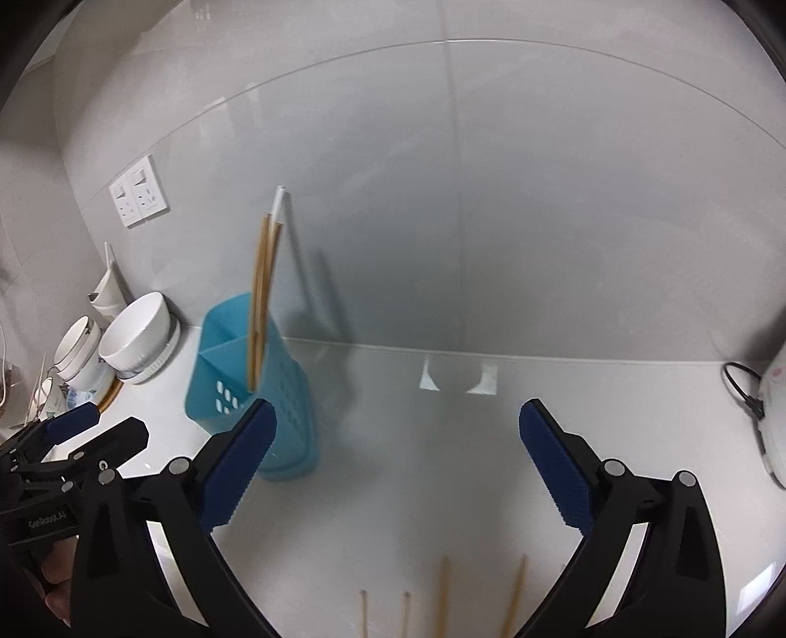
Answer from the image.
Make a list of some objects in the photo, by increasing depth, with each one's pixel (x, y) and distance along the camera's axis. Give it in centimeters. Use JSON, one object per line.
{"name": "wooden chopstick", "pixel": [261, 256], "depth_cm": 24.2}
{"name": "wooden chopstick", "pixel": [271, 252], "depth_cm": 24.4}
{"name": "blue plastic utensil holder", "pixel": [218, 394], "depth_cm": 26.2}

